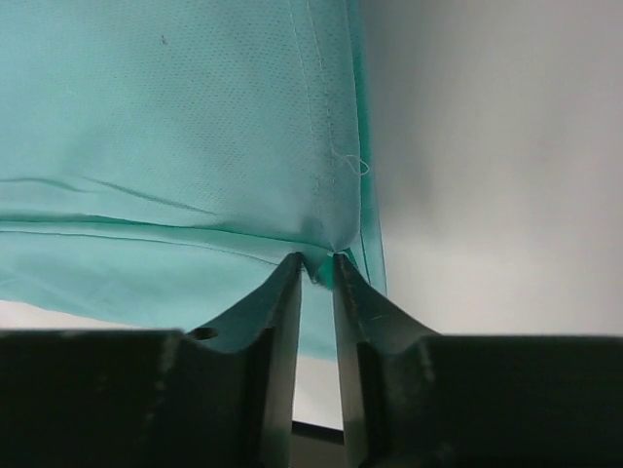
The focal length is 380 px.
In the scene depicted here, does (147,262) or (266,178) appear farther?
(147,262)

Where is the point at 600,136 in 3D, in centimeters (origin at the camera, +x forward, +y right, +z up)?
(12.8, 9.5, 3.2)

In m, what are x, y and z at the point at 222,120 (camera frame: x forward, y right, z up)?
(0.153, -0.038, 0.045)

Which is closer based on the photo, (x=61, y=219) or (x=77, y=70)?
(x=77, y=70)

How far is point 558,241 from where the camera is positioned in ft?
0.514

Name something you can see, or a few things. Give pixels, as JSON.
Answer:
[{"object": "teal hem", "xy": [318, 255]}]

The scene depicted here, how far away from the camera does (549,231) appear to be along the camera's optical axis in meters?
0.155

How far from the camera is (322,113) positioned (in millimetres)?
135

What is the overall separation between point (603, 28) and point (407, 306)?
14.4 centimetres

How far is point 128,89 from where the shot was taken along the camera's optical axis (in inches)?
6.23

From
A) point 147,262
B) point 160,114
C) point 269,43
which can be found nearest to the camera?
point 269,43

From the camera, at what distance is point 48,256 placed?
27.9 cm

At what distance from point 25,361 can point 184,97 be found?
13.4 centimetres

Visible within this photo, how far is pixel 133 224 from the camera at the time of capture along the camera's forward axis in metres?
0.215

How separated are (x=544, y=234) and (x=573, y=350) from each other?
5.48 inches

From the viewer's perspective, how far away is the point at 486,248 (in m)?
0.170

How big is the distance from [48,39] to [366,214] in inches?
5.79

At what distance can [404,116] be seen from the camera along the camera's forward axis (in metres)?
0.144
